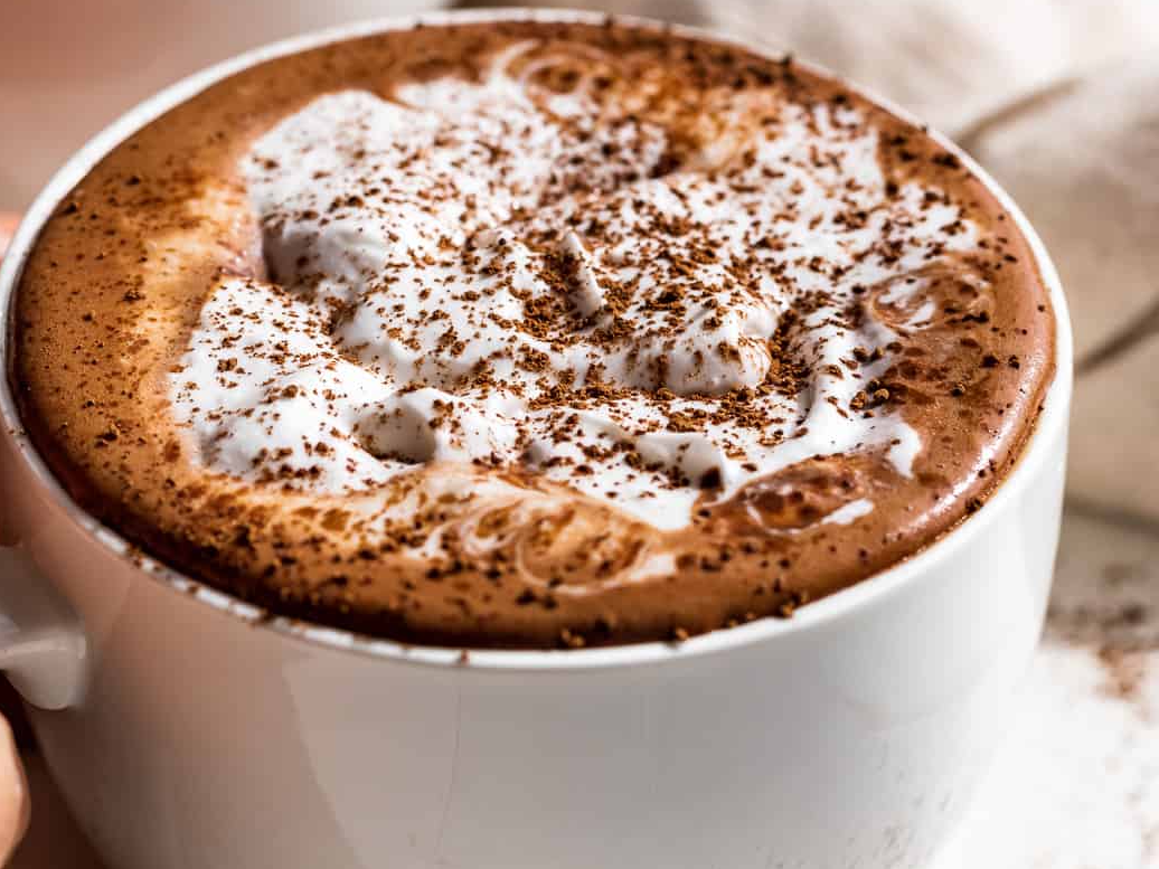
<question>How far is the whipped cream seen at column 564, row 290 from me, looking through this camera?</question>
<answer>approximately 35.8 centimeters</answer>
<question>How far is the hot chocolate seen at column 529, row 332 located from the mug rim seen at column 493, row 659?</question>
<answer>approximately 4.9 centimeters</answer>
